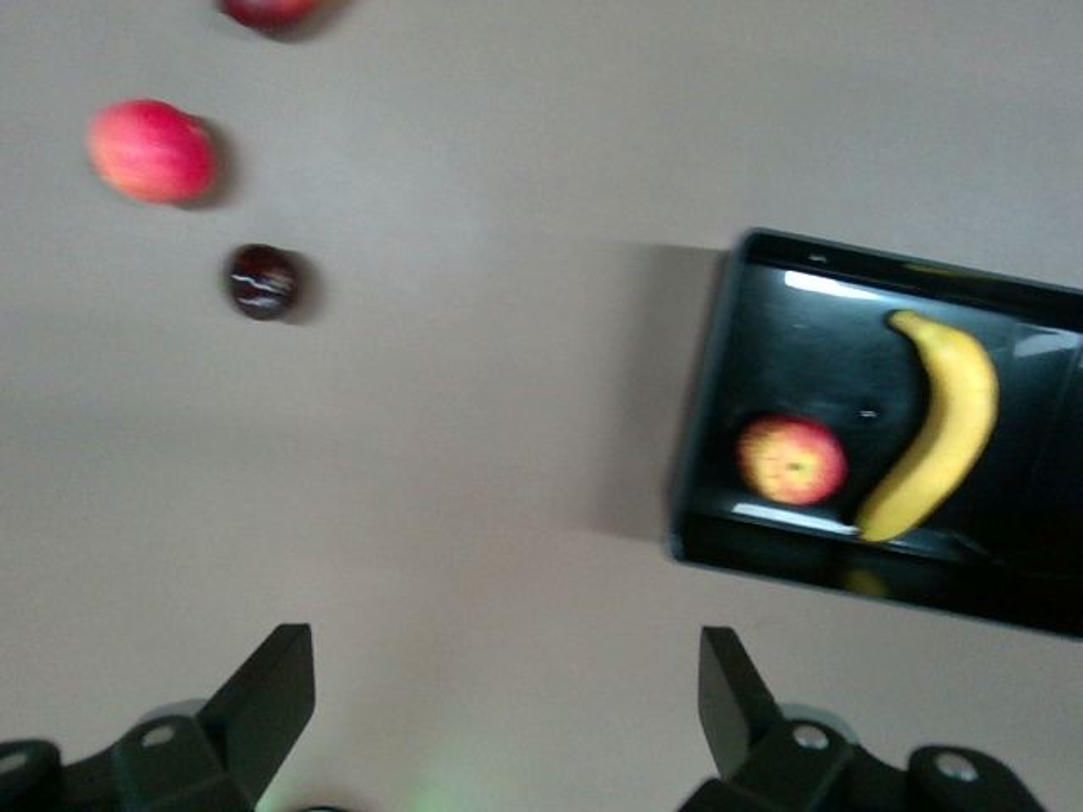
(1) Cropping steadily from the right border, which object starts losing pixels first: the dark fruit located at (261, 283) or the apple? Answer in JSON.
Solution: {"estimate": "the apple"}
(2) Someone told to hand over the left one of the dark fruit located at (261, 283) and the banana, as seen in this photo, gives the dark fruit located at (261, 283). Was that wrong? Answer in JSON.
Solution: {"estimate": "no"}
(3) Is the strip of image to the left of the banana wider than the strip to its right? Answer in JSON.
Solution: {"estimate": "yes"}
